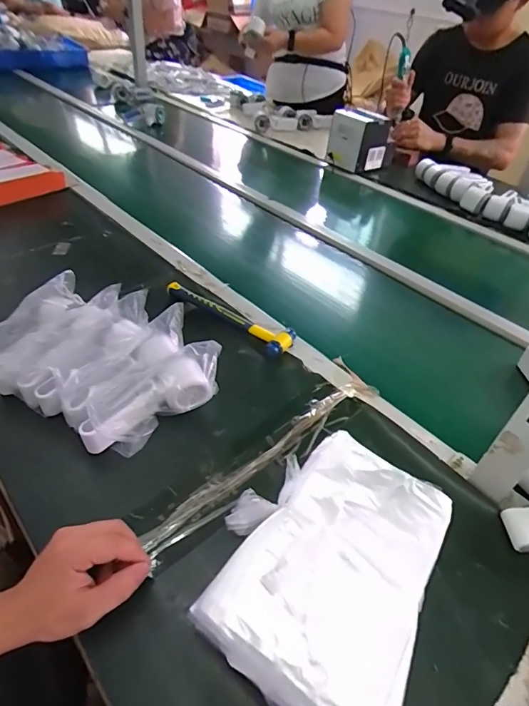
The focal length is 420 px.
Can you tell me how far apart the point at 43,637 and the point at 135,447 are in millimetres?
194

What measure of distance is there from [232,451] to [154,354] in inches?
6.37

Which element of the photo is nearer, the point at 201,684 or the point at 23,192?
the point at 201,684

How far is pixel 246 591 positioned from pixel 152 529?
0.419 ft

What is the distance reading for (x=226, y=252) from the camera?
1.99 m

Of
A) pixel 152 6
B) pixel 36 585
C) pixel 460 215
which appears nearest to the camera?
pixel 36 585

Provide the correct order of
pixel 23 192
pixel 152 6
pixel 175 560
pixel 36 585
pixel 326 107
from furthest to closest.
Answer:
pixel 152 6, pixel 326 107, pixel 23 192, pixel 175 560, pixel 36 585

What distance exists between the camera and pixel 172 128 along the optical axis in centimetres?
199.0

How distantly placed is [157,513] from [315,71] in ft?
5.93

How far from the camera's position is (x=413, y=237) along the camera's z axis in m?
1.71

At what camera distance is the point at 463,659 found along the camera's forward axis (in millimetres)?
372

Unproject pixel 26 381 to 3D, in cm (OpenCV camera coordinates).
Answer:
(-29.1, 3.5, 51.9)

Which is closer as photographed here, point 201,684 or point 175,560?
point 201,684

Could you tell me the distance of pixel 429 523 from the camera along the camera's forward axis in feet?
1.34

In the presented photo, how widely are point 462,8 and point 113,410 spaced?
4.576 ft

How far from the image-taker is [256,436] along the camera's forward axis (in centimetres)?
53.8

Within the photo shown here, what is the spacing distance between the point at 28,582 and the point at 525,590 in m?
0.47

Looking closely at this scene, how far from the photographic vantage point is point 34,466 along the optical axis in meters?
0.54

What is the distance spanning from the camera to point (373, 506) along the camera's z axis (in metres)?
0.42

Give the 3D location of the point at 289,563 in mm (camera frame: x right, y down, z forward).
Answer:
(22, 183, 368)

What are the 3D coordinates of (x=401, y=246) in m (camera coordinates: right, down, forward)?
(0.569, -0.444, 1.766)

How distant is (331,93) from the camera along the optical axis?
1.74 meters

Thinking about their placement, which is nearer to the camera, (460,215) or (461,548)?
(461,548)
